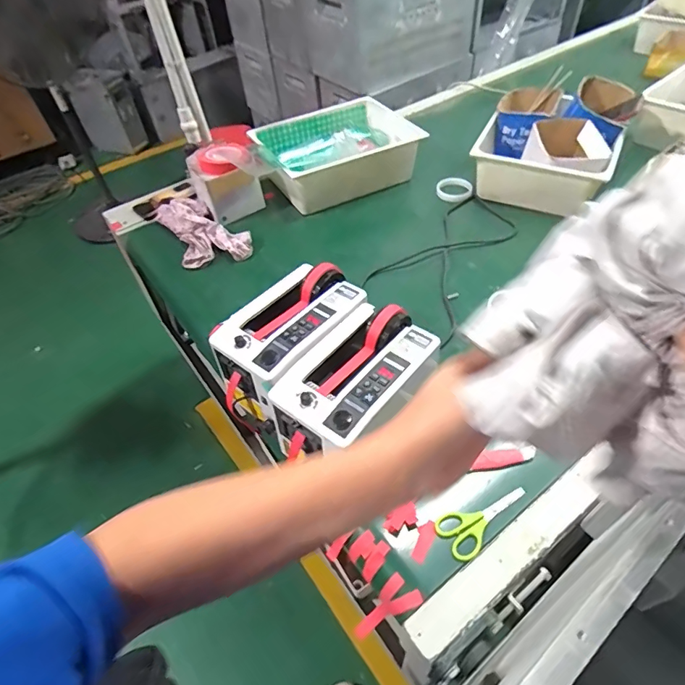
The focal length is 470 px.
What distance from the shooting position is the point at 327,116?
4.012 feet

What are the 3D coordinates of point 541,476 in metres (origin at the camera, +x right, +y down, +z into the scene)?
(0.269, 0.180, 0.628)

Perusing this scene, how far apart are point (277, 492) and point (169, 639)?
1420mm

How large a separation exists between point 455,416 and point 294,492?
10.0 cm

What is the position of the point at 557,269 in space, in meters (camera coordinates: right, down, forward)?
(0.127, -0.043, 0.274)

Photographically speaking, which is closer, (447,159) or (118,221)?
(118,221)

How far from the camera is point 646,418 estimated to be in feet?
0.848

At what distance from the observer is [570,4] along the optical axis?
6.792 feet

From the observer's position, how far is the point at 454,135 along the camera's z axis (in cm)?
157.4

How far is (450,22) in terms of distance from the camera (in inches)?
66.40

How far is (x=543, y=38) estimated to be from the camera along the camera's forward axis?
2.068 metres

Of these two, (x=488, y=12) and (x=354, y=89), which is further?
(x=488, y=12)

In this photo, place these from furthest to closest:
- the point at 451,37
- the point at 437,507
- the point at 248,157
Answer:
the point at 451,37, the point at 248,157, the point at 437,507

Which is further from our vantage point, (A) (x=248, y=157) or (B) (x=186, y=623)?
(B) (x=186, y=623)

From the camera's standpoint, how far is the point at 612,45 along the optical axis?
1688 mm

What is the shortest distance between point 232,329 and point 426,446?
45.7 cm

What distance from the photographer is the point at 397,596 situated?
1.835ft

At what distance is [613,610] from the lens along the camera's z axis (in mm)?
264

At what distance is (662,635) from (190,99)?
125.6 centimetres

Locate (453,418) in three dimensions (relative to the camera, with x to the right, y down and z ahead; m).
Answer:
(0.061, 0.042, 0.255)

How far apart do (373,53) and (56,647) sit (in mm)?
1772

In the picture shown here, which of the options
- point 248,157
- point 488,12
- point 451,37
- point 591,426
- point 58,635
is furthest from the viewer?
point 488,12

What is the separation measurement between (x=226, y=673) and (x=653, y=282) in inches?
60.52
